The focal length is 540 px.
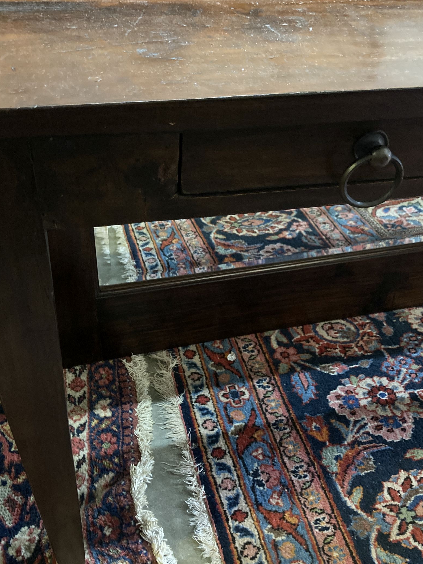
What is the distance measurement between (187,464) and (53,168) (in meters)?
0.74

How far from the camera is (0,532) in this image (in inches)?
38.1

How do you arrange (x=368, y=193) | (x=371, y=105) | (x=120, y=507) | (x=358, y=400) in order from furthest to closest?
(x=358, y=400)
(x=120, y=507)
(x=368, y=193)
(x=371, y=105)

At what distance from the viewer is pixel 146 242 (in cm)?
123

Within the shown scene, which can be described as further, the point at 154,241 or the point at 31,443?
the point at 154,241

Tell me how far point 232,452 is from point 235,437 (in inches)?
1.5

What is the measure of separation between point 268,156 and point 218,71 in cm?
10

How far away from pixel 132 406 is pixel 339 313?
0.60 meters

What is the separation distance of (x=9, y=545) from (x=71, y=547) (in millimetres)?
154

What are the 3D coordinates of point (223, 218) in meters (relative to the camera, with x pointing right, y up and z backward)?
(0.03, 0.16, -1.31)

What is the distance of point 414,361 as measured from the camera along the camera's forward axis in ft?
4.34

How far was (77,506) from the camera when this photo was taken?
824mm

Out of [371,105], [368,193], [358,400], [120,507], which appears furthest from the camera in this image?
[358,400]

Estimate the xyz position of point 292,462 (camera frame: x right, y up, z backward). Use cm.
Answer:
(16, -36, -109)

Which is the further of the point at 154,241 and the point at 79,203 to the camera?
the point at 154,241

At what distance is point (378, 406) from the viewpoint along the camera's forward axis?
121 cm

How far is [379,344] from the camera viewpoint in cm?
136

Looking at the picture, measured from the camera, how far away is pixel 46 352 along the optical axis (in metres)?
0.63

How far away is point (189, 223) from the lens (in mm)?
1298

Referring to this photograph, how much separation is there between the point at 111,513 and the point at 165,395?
0.28m

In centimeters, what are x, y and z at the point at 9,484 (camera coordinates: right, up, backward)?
(-39, -39, -103)

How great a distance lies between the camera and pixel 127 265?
1.19 metres

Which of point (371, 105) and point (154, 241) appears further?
point (154, 241)
